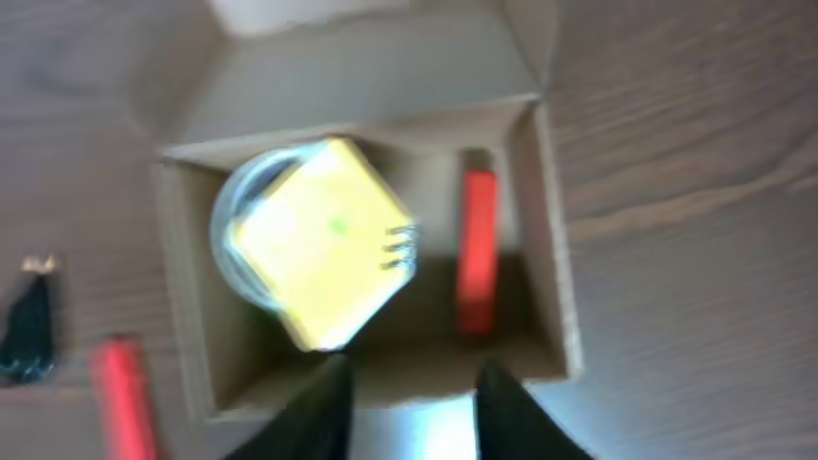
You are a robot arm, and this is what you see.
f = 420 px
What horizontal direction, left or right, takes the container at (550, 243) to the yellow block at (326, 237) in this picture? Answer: left
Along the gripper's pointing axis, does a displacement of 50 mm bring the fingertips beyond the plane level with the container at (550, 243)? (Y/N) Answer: N
